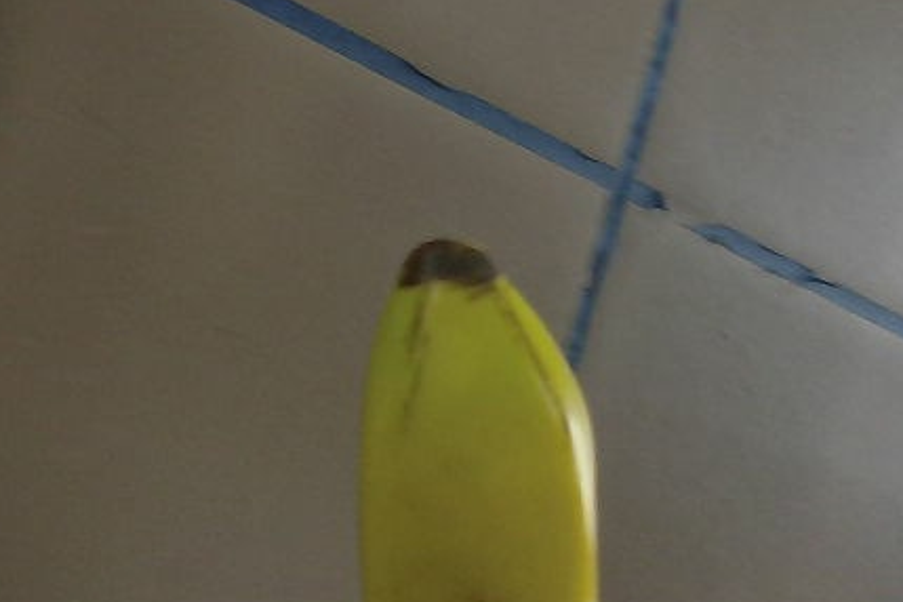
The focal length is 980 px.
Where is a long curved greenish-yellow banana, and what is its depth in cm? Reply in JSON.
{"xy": [476, 426], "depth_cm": 12.6}
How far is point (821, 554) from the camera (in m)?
0.415
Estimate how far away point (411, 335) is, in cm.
13.3
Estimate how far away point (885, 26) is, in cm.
43.6
